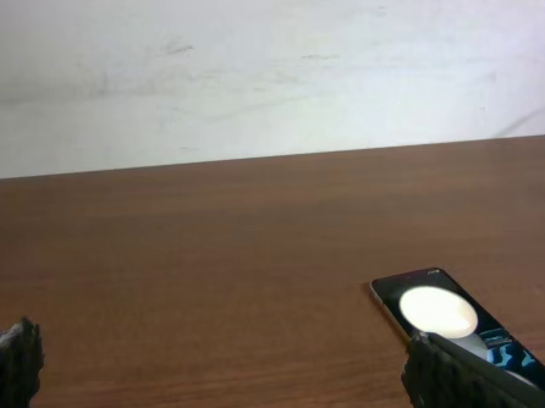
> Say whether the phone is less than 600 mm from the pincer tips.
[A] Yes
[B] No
[A]
